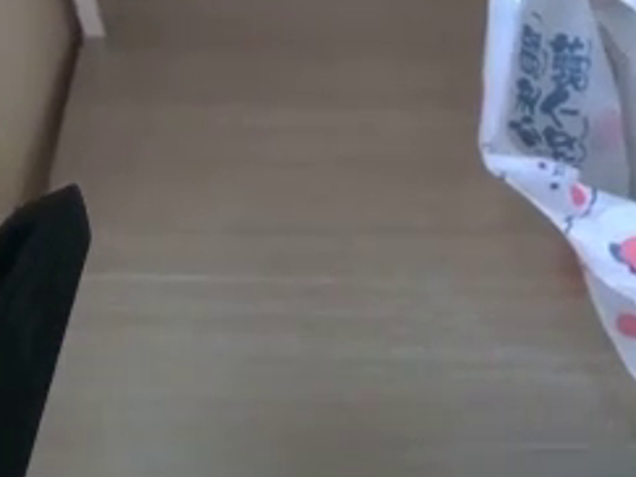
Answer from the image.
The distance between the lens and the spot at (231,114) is 59.0cm.
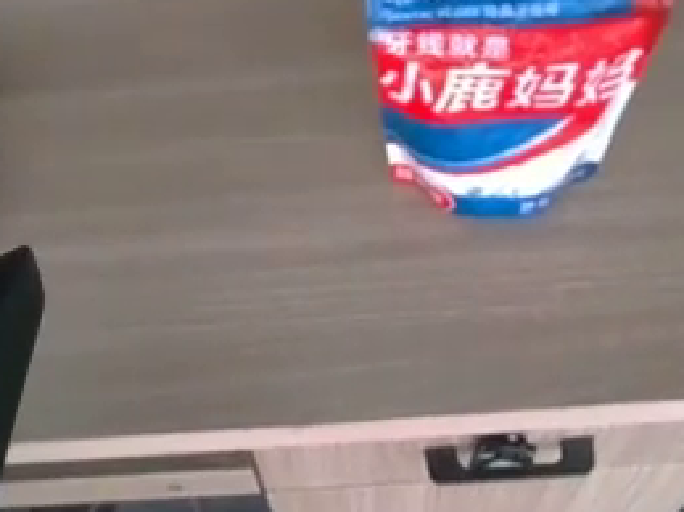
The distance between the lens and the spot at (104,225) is 55.2cm.
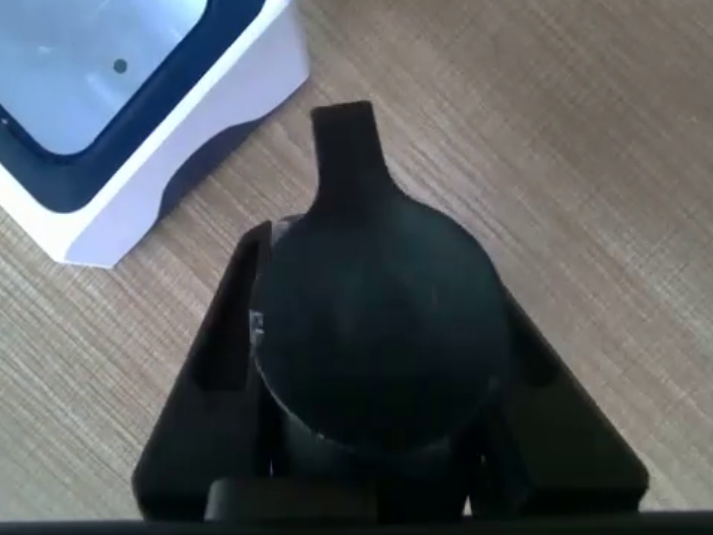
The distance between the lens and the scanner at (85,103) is 12.4cm.
